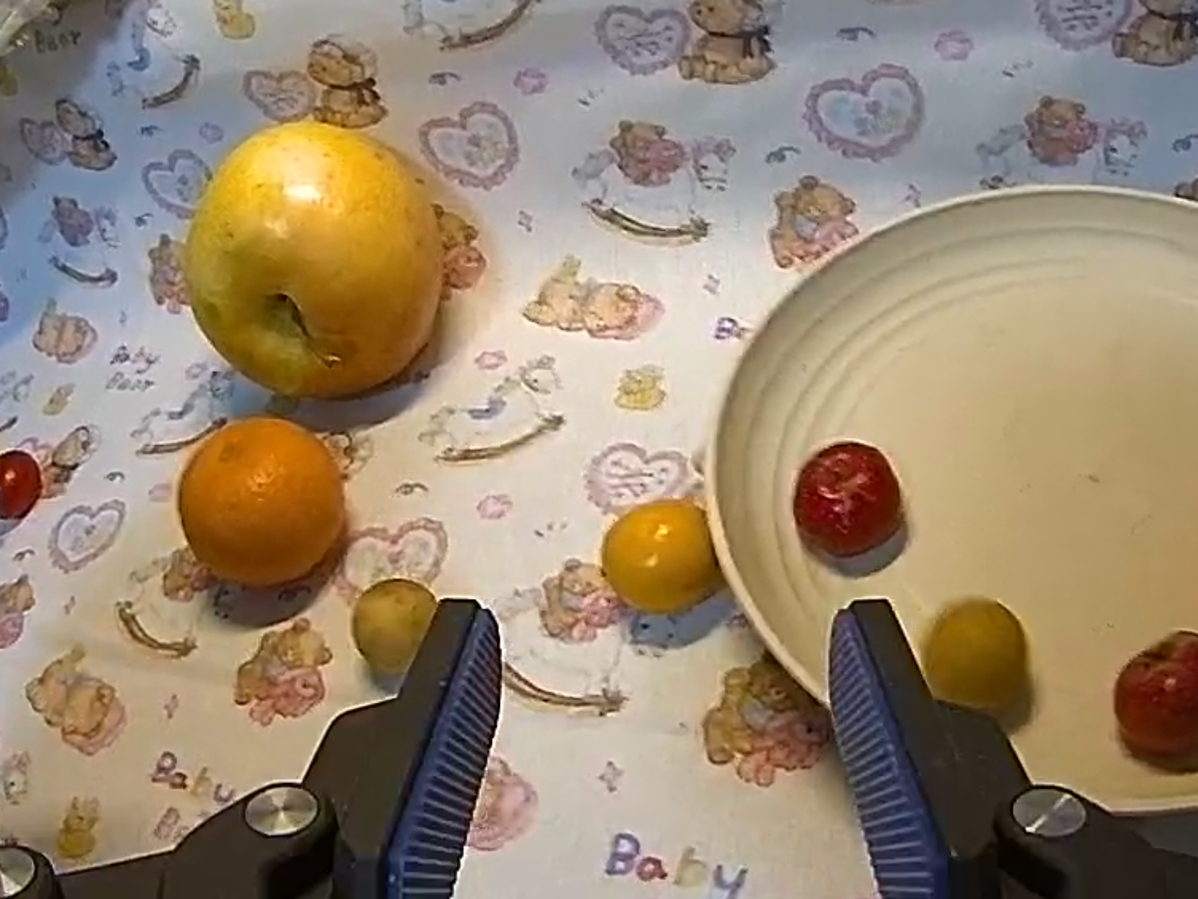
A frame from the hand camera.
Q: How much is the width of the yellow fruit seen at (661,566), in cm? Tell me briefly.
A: The yellow fruit seen at (661,566) measures 3 cm across.
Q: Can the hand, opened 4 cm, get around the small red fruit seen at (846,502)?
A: yes
